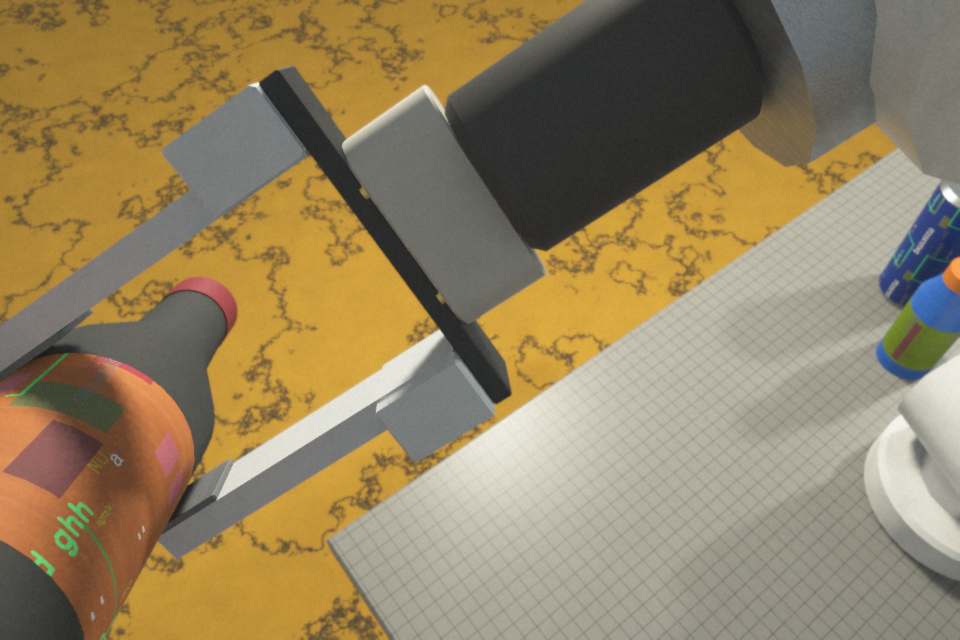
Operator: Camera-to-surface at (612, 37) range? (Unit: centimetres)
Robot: About 17.1 centimeters
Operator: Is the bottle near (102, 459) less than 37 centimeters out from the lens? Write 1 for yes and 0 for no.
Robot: 1
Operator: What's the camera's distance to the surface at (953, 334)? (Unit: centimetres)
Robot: About 61.4 centimeters
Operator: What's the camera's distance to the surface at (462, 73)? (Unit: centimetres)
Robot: About 206.7 centimeters
